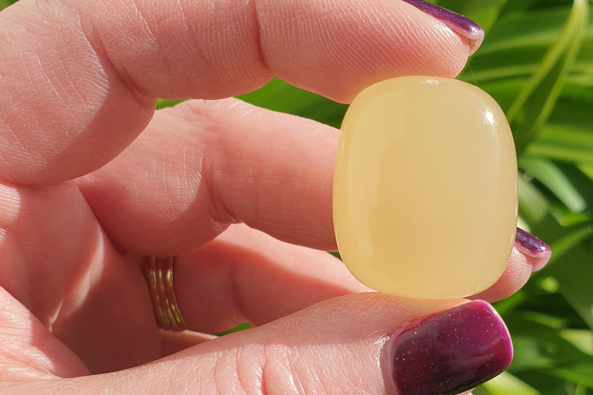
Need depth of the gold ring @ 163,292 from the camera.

~0.140 metres.

